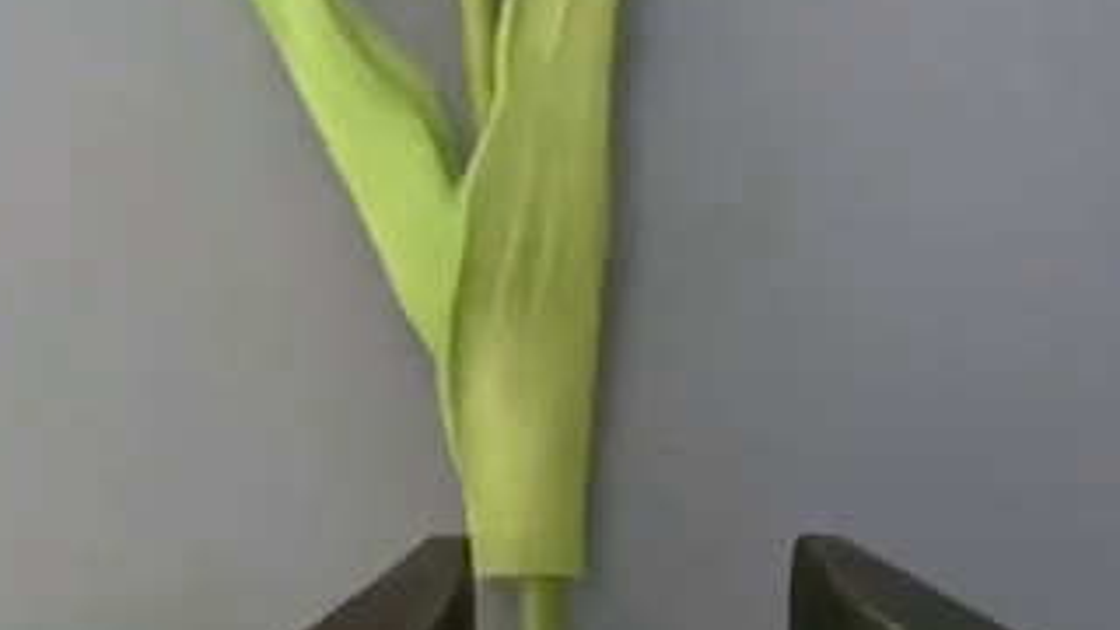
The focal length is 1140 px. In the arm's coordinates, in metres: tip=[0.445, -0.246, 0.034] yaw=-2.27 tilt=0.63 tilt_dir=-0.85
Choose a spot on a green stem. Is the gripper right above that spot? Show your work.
Green stem: pixel (544, 589)
Spot straight below the gripper: (592, 616)
Error right in the image ≈ -0.006 m
Error up in the image ≈ 0.003 m
Image right, in the arm's axes = (cos(yaw), sin(yaw)) = (cos(-2.27), sin(-2.27)) = (-0.644, -0.765)
Image up, in the arm's axes = (-sin(yaw), cos(yaw)) = (0.765, -0.644)
Move = error right × image right + error up × image up = -0.006 × (-0.644, -0.765) + 0.003 × (0.765, -0.644) = (0.006, 0.003) m
Goal = tip + move = (0.445, -0.246) + (0.006, 0.003) = (0.451, -0.243) m
Distance to move = √(0.006² + 0.003²) = 0.007 m
Lined up (within 0.02 m)? 0.007 < 0.02, so yes
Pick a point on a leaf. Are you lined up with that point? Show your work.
Leaf: pixel (537, 187)
Spot straight below the gripper: (592, 616)
Error right in the image ≈ -0.009 m
Error up in the image ≈ 0.048 m
Image right, in the arm's axes = (cos(yaw), sin(yaw)) = (cos(-2.27), sin(-2.27)) = (-0.644, -0.765)
Image up, in the arm's axes = (-sin(yaw), cos(yaw)) = (0.765, -0.644)
Move = error right × image right + error up × image up = -0.009 × (-0.644, -0.765) + 0.048 × (0.765, -0.644) = (0.043, -0.024) m
Goal = tip + move = (0.445, -0.246) + (0.043, -0.024) = (0.488, -0.270) m
Distance to move = √(0.043² + (-0.024)²) = 0.049 m
Lined up (within 0.02 m)? 0.049 ≥ 0.02, so no
